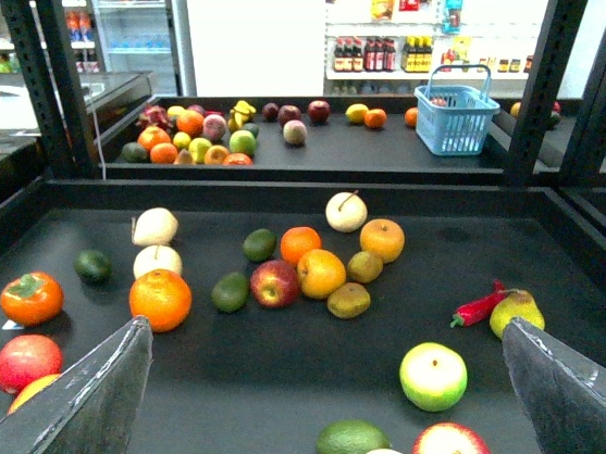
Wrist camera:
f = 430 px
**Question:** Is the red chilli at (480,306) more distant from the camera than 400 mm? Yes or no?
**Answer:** yes

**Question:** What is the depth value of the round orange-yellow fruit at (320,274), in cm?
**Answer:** 71.8 cm

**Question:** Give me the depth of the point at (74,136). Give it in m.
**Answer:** 1.000 m

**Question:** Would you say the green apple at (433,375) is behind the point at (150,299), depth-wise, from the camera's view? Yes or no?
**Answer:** no

